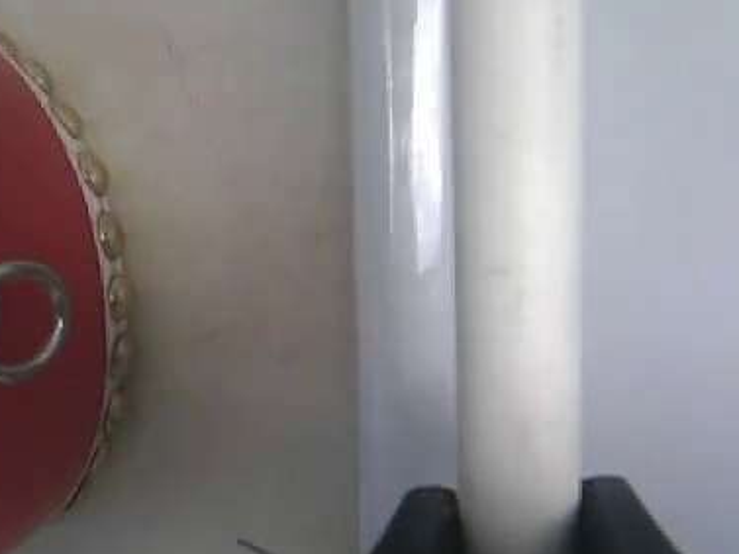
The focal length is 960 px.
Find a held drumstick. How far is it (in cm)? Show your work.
Position in the image: (516, 190)
Edges: (458, 327), (581, 326)
Size in pixels = √((581 - 458)² + (327 - 326)²) = 123 px
Actual size ≈ 1.3 cm
Depth = focal length · actual size / size in pixels = 960 · 1.3 / 123 = 10.1 cm
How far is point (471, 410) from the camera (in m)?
0.101
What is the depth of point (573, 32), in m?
0.094
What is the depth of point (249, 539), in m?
0.200
